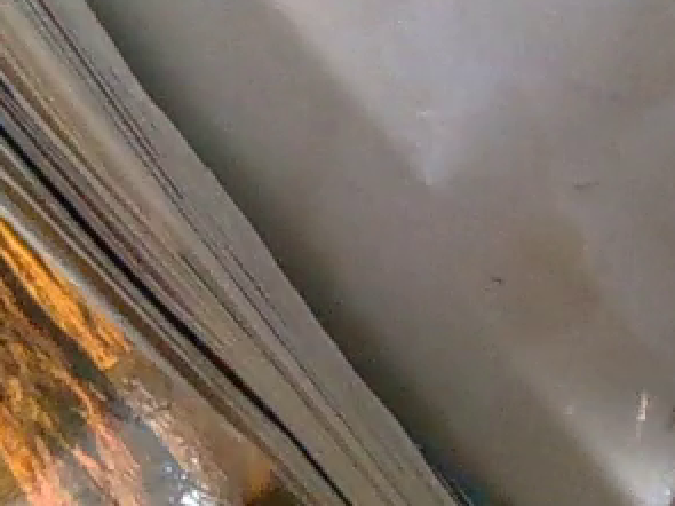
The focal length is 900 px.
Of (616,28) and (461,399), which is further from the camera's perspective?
(461,399)

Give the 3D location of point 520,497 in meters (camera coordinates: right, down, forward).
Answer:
(0.019, 0.025, 0.093)

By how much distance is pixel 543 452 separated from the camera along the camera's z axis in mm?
90

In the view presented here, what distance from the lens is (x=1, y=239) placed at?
0.108 m

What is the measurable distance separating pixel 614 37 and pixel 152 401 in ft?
0.218

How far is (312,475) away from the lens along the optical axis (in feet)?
0.318

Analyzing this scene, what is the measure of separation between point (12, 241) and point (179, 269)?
0.023 meters

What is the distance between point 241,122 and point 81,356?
3.6cm

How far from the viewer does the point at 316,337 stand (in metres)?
0.095

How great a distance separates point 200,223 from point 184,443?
2.9 centimetres

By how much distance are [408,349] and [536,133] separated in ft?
0.089

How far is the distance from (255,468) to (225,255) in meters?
0.026

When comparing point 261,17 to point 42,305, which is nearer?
point 261,17

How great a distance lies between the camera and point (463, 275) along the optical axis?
0.087 m

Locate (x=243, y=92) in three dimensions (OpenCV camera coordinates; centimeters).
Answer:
(-0.9, -1.6, 9.2)

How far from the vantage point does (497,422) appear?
3.58 inches

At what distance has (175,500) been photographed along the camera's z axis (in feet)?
0.368

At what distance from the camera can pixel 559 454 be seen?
0.291ft

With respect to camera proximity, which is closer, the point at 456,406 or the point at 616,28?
the point at 616,28

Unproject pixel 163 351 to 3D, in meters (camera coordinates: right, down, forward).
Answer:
(-0.018, 0.011, 0.101)

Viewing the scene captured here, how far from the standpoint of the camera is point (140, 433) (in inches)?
4.35
